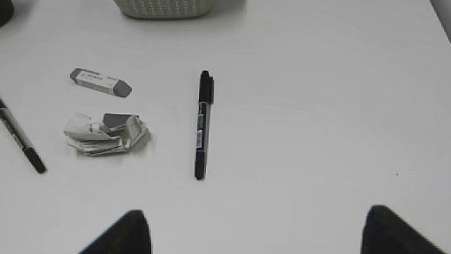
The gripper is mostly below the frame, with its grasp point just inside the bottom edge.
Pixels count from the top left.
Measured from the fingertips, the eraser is 39 cm away.
